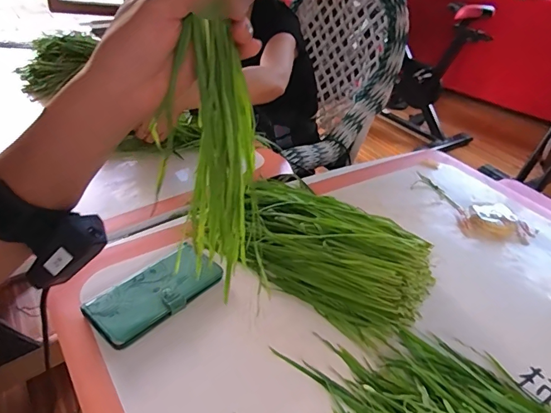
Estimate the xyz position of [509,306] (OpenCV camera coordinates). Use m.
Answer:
(0.301, 0.130, 0.577)

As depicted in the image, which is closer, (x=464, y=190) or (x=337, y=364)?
(x=337, y=364)

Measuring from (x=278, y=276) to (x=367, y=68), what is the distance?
887 millimetres

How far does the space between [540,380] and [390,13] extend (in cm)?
98.1

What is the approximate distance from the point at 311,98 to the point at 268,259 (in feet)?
2.400

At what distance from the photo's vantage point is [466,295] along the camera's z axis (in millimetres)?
583

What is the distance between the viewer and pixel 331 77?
1.378m

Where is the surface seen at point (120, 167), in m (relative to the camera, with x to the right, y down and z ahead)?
(-0.299, -0.074, 0.801)

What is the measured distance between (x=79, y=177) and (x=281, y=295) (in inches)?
12.19

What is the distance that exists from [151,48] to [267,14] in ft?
2.746

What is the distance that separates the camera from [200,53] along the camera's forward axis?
0.307 meters

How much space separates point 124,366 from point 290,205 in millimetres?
295

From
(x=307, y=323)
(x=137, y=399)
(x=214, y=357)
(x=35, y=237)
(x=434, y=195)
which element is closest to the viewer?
(x=35, y=237)

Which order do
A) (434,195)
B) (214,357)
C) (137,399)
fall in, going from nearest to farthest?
(137,399) → (214,357) → (434,195)

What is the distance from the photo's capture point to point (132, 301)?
0.484m

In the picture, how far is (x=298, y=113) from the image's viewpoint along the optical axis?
1211mm

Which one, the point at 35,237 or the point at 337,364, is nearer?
the point at 35,237

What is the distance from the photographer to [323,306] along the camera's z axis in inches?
20.89

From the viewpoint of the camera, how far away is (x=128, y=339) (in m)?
0.451

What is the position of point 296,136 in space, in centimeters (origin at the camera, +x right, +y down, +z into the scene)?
(6.1, -20.7, 126.4)

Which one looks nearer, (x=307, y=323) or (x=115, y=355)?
(x=115, y=355)

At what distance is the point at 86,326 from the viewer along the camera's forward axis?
1.562 feet

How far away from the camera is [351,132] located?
3.899 ft
